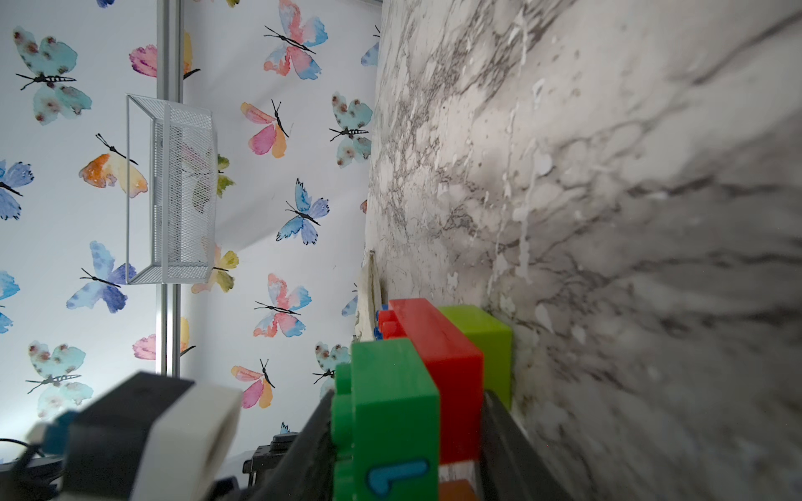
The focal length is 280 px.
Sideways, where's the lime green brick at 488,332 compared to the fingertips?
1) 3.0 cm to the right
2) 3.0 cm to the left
1) 3.0 cm to the right

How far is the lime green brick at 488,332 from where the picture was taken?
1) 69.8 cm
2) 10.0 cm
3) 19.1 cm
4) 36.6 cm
2) 10.0 cm

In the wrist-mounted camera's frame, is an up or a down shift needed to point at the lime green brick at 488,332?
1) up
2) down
1) up

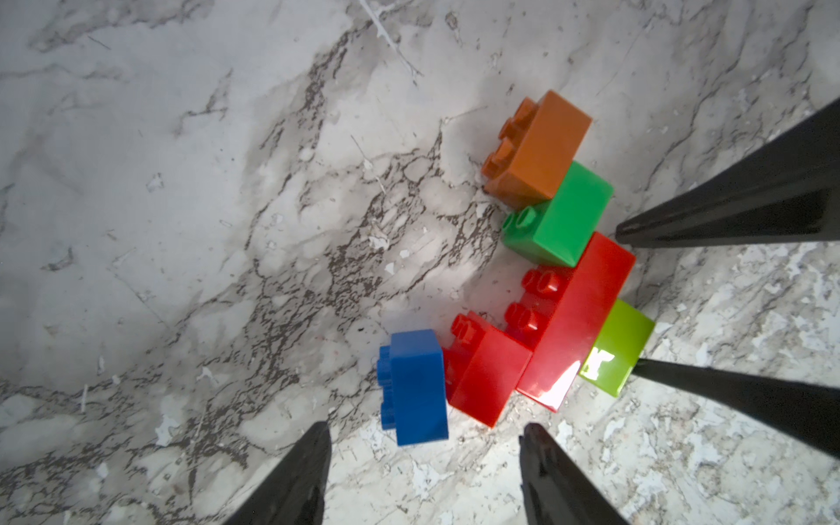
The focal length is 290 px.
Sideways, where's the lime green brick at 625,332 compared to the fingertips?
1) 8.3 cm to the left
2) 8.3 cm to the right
2) 8.3 cm to the right

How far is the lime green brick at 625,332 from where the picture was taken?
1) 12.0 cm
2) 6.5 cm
1) 12.0 cm

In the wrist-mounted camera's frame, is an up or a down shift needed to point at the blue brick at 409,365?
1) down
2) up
2) up

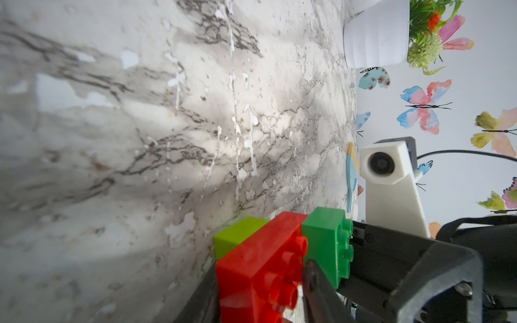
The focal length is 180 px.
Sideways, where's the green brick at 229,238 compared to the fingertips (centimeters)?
1.6 cm to the left.

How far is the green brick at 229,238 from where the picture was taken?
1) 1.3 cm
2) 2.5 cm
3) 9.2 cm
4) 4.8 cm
3) 9.2 cm

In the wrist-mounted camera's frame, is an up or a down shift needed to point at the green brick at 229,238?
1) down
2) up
2) up

